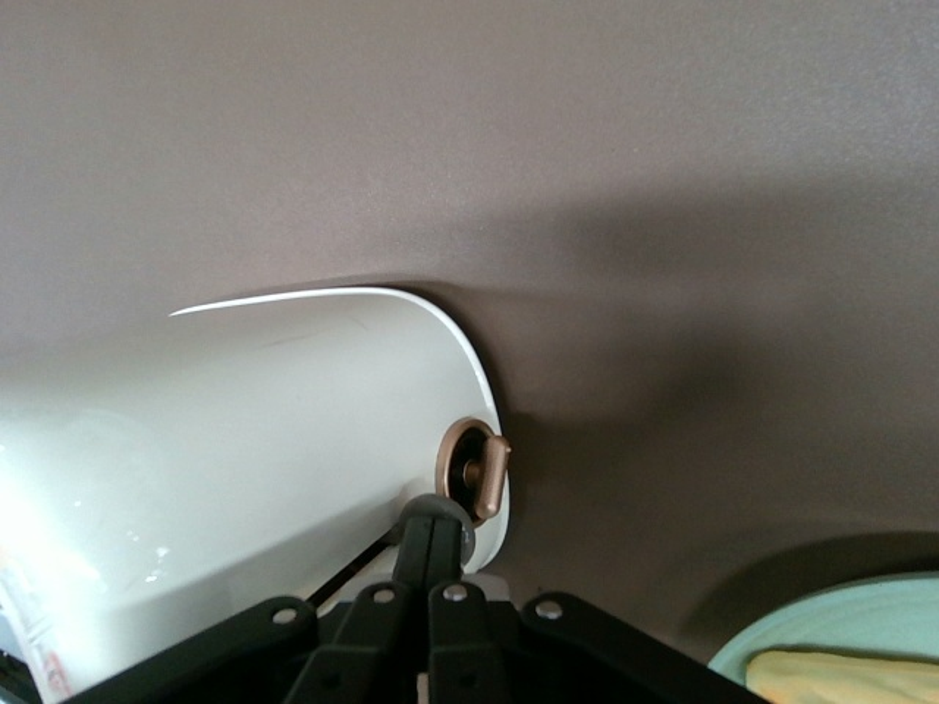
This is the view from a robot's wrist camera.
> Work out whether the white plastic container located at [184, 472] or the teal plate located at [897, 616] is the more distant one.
the teal plate
